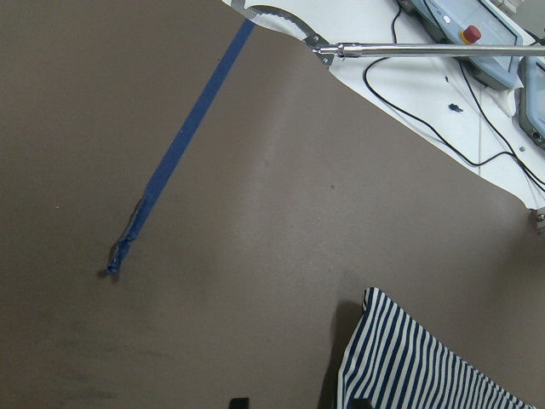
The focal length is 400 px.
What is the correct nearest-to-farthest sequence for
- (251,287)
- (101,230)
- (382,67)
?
(101,230) < (251,287) < (382,67)

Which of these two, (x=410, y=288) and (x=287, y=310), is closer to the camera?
(x=287, y=310)

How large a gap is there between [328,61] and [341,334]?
368 millimetres

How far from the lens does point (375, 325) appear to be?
284 millimetres

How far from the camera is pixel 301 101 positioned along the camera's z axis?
1.127ft

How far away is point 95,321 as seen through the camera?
21.0cm

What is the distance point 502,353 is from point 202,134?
0.310m

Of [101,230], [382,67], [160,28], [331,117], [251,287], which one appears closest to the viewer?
[101,230]

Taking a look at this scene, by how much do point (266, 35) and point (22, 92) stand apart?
0.668 feet

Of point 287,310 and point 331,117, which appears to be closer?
point 287,310

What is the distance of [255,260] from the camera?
0.267 meters

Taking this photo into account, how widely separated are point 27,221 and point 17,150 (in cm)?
4.4

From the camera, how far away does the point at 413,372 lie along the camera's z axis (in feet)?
0.926

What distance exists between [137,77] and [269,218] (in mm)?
136

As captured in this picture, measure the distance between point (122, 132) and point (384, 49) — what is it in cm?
43.2

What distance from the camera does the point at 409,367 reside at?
0.283 meters

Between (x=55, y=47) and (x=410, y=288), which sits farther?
(x=410, y=288)

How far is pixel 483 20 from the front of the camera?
765 millimetres

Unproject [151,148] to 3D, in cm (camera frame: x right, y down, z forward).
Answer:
(-8.1, -3.9, 26.3)

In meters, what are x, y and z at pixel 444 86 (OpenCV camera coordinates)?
(0.289, -0.203, 0.669)

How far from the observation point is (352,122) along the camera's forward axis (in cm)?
36.4

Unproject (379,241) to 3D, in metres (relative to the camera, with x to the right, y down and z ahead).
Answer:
(0.087, 0.028, 0.324)

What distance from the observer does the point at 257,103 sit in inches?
12.61
